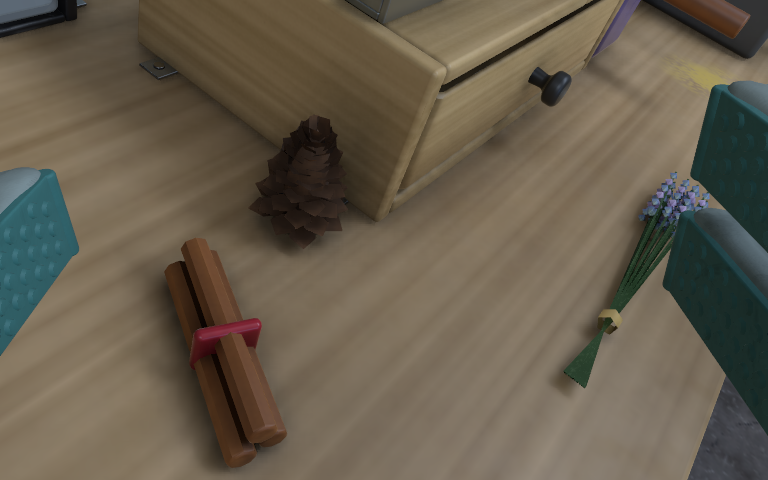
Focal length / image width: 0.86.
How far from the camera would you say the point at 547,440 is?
30.4 centimetres

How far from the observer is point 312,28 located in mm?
331

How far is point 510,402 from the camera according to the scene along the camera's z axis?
1.026ft

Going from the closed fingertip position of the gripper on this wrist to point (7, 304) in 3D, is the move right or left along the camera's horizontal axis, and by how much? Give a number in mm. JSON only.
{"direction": "left", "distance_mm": 60}

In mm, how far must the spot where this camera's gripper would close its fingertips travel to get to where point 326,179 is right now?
190

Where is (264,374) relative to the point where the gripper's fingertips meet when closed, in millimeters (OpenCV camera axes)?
(-48, 64, 146)

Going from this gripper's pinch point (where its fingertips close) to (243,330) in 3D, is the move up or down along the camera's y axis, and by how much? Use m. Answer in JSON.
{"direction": "down", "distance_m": 0.044}

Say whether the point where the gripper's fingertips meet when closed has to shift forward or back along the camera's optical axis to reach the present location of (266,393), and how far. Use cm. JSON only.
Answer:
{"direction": "forward", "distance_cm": 13.6}

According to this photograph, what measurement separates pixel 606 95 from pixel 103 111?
15.78 inches

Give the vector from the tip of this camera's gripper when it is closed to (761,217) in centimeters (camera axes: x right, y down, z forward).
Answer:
(6.1, 0.4, -2.6)

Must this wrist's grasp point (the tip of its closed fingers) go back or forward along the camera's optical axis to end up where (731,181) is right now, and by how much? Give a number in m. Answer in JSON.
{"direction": "back", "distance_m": 0.018}

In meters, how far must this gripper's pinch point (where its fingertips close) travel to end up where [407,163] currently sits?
0.22

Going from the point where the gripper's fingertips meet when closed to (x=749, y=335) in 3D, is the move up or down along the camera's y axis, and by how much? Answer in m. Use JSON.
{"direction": "down", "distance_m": 0.024}

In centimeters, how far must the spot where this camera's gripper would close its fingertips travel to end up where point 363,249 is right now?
22.4

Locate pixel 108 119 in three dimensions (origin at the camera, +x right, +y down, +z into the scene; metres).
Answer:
(-0.152, -0.066, 0.365)

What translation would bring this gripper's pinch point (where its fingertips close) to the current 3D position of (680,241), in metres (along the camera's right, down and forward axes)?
(0.061, 0.008, 0.002)

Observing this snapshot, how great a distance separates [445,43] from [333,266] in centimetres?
12.4

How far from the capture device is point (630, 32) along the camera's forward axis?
679 mm

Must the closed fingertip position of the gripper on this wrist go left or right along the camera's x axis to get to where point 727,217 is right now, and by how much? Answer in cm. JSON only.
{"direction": "right", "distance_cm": 6.7}

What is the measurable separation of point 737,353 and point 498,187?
31.9 centimetres
